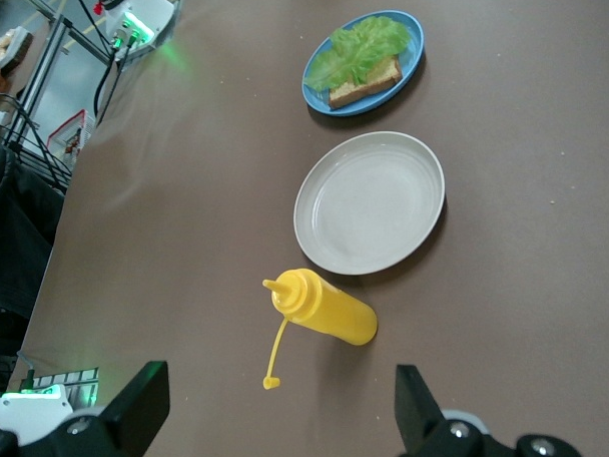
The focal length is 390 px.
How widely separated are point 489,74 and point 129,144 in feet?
2.478

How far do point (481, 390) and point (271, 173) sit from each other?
41.6 cm

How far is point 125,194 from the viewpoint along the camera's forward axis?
0.814 meters

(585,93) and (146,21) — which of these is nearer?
(585,93)

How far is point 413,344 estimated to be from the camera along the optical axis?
401 mm

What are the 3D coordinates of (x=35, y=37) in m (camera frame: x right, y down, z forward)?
(-1.289, -0.915, 1.872)

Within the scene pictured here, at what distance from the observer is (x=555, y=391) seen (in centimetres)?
32.6

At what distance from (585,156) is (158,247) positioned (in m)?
0.630

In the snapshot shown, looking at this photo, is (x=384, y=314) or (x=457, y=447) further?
(x=384, y=314)

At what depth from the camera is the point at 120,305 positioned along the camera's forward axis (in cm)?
67.2

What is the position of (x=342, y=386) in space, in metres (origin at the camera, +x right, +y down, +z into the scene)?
(0.041, 0.172, 0.420)

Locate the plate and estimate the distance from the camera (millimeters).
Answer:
[414,49], 564 millimeters

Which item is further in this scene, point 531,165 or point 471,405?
point 531,165

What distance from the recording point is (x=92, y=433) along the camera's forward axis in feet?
0.341

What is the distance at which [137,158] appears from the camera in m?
0.850

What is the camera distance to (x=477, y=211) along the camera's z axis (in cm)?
42.6

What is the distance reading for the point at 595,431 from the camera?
0.995ft

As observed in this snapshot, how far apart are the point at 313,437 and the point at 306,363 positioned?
0.078m
